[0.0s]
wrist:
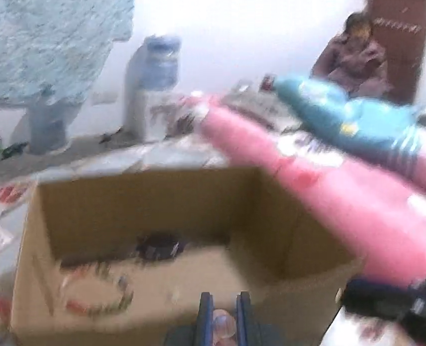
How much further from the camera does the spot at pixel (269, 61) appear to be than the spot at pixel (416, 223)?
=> 207.1 centimetres
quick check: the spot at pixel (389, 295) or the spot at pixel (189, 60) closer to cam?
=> The spot at pixel (389, 295)
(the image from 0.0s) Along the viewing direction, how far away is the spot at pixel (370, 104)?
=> 125.4 centimetres
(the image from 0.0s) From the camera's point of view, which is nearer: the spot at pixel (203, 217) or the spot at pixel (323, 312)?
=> The spot at pixel (323, 312)
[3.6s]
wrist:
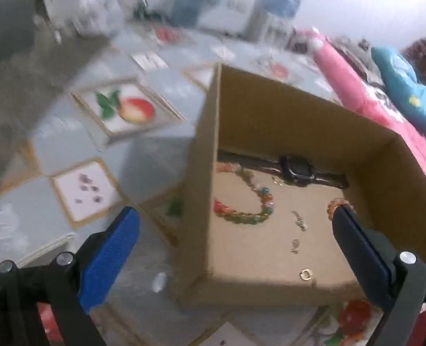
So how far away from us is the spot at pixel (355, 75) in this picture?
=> 67.3 centimetres
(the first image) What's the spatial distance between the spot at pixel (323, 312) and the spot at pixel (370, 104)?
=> 125.0 centimetres
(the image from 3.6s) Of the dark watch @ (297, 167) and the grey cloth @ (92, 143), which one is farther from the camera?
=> The dark watch
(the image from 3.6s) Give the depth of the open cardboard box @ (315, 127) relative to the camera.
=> 30.5 centimetres
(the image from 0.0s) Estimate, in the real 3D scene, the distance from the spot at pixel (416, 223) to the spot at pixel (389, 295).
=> 44.3 centimetres
